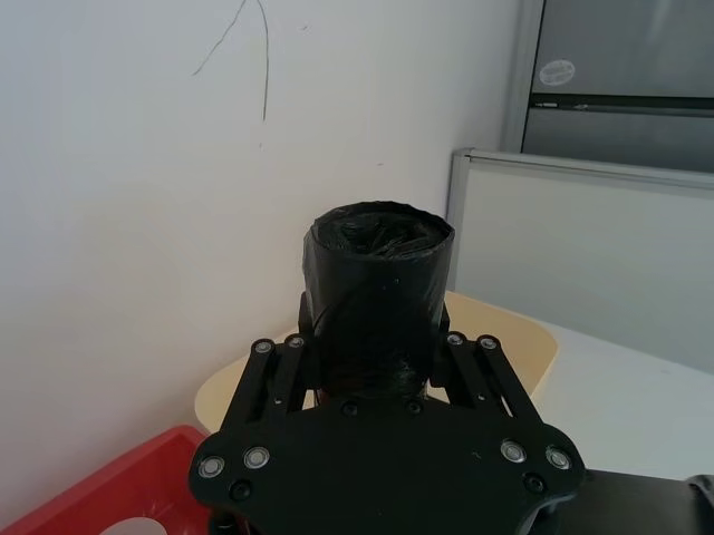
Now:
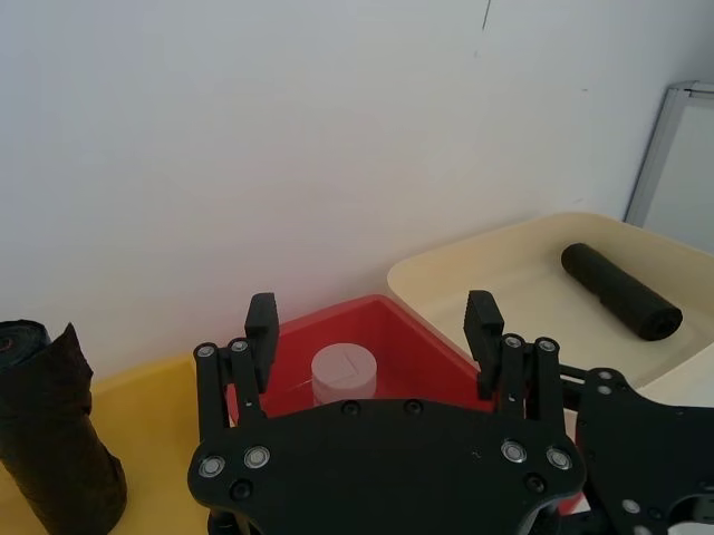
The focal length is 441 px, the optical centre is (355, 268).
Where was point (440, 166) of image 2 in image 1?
[239, 263]
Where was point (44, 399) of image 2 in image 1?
out of view
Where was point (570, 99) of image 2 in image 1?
[368, 176]
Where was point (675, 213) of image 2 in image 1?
[479, 262]
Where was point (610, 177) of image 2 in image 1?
hidden
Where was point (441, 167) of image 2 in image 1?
[241, 264]
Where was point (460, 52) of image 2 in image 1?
[240, 146]
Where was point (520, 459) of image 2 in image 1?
on the gripper
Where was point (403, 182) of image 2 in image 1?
[196, 288]
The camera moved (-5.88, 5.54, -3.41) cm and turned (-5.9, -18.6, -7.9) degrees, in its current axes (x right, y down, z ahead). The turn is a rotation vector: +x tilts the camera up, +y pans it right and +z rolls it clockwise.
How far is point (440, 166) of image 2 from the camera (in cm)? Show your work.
Match in image 1: (239, 263)
Lens distortion: small
With the camera's turn undone = (239, 263) rotated by (5.9, 18.6, 7.9) degrees = (389, 212)
Shift in x = 389 - 440 = -51 px
Pixels from centre = 389 - 355 = 34 px
Depth = (focal length × move right - pixels from centre × move ahead) / shift = (441 × (-5.88) - 34 × (-3.41)) / (-51) = (-2593.08 - (-115.94)) / (-51) = -2477.14 / (-51) = 48.6 cm
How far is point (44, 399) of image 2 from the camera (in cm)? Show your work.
Match in image 1: out of view, so can't triangulate
Depth ≈ 23.0 cm
